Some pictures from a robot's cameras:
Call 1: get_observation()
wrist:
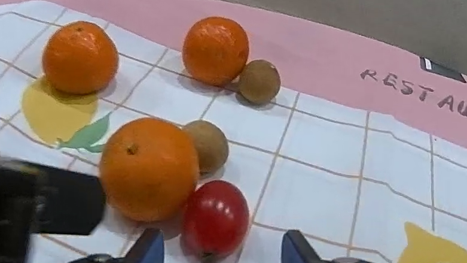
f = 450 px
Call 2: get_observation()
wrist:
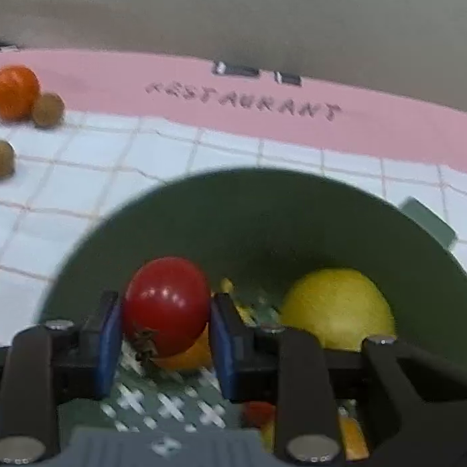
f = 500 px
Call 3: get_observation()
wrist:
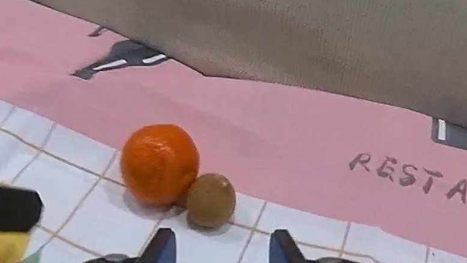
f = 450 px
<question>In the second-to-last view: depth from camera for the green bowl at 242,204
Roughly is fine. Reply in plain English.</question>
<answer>The green bowl at 242,204 lies at roughly 25 cm from the camera.</answer>
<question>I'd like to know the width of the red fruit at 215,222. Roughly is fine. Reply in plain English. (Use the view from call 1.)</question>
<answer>The red fruit at 215,222 has a width of 3 cm.</answer>
